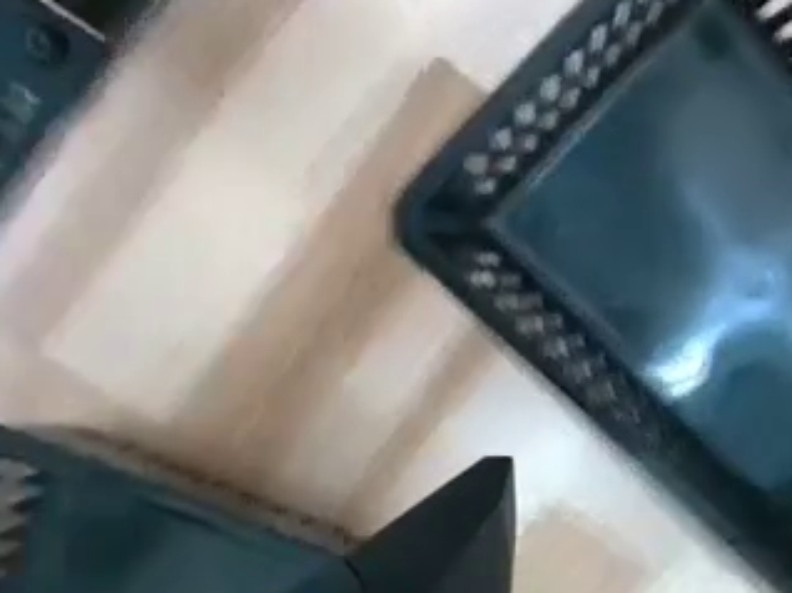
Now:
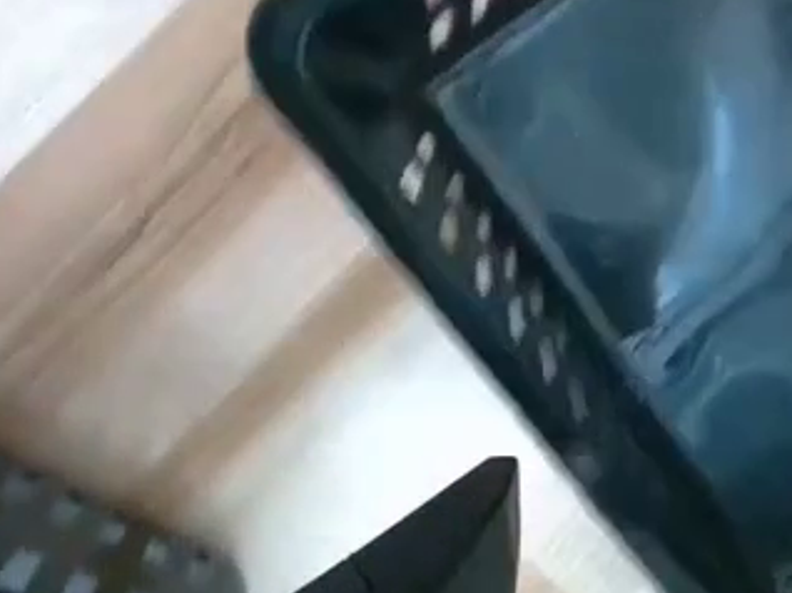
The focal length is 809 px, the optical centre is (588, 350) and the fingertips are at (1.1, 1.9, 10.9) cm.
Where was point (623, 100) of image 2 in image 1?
[618, 204]
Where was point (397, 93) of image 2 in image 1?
[466, 229]
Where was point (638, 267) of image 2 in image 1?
[653, 310]
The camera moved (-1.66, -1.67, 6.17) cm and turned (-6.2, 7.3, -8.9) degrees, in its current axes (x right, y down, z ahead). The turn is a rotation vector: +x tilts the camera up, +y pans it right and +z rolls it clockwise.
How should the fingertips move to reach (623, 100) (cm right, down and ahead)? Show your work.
Match in image 1: (618, 204)
Lens distortion: small
With the camera's turn undone = (618, 204) rotated by (6.2, -7.3, 8.9) degrees = (544, 110)
Parallax in x = 544 - 623 = -79 px
Pixels from centre = 544 - 588 = -44 px
Depth = (focal length * move right - pixels from centre * move ahead) / parallax = (809 * (-1.66) - (-44) * 6.17) / (-79) = (-1342.94 - (-271.48)) / (-79) = -1071.46 / (-79) = 13.6 cm
Right of the camera = (x - centre x) * depth / focal length = (623 - 588) * 13.6 / 809 = 0.6 cm
Down from the camera = (y - centre y) * depth / focal length = (100 - 350) * 13.6 / 809 = -4.2 cm
From the fingertips = (right, down, depth) - fingertips = (0.6, -4.2, 13.6) - (1.1, 1.9, 10.9) = (-0.5, -6.1, 2.7) cm
Is that point where the fingertips would close? no
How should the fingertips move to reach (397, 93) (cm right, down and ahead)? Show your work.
Match in image 1: (466, 229)
Lens distortion: small, but there's too little parallax to triangulate reliably
Estimated depth: about 11.8 cm
Right of the camera = (x - centre x) * depth / focal length = (397 - 588) * 11.8 / 809 = -2.8 cm
Down from the camera = (y - centre y) * depth / focal length = (93 - 350) * 11.8 / 809 = -3.7 cm
From the fingertips = (right, down, depth) - fingertips = (-2.8, -3.7, 11.8) - (1.1, 1.9, 10.9) = (-3.9, -5.6, 0.9) cm
Is that point where the fingertips would close? no
